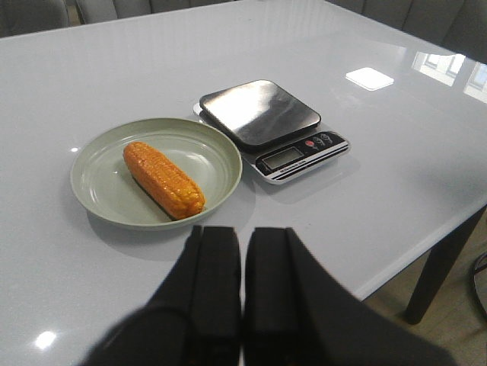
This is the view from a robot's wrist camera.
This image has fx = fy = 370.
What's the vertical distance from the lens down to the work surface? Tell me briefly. The camera is at 32.0 centimetres.
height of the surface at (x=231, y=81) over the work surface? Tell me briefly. Its height is 0.0 centimetres.
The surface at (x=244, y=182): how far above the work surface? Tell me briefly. Its height is 0.0 centimetres.
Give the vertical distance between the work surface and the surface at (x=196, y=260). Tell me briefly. It's 24.0 centimetres up.
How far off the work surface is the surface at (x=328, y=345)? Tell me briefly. Its height is 25.7 centimetres.
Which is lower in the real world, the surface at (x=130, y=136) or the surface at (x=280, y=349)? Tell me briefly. It's the surface at (x=130, y=136).
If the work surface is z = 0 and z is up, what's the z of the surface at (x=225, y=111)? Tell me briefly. It's 4.1 centimetres up.
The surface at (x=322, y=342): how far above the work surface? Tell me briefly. Its height is 25.7 centimetres.
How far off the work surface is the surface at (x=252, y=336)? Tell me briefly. Its height is 24.4 centimetres.
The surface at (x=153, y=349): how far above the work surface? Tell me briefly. Its height is 25.5 centimetres.
